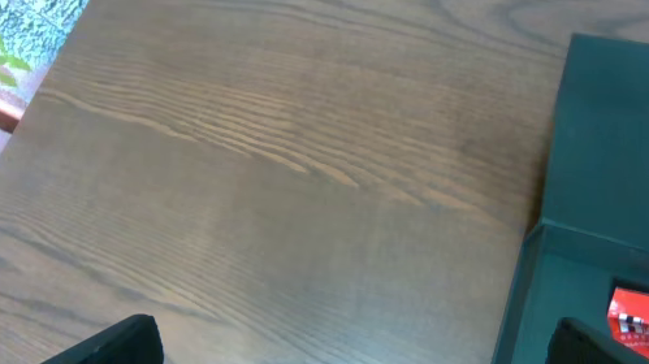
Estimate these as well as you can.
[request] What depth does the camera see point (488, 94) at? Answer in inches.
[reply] Point (488, 94) sits 17.9 in from the camera.
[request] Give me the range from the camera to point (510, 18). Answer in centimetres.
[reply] From where the picture was taken, point (510, 18) is about 47.7 cm away.
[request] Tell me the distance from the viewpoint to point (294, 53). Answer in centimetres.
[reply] The depth of point (294, 53) is 54.0 cm.
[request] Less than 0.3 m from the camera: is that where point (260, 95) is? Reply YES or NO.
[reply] NO
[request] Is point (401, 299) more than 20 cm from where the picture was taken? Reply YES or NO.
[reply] YES
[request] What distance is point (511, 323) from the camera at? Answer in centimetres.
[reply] Measured from the camera, point (511, 323) is 34.9 cm away.
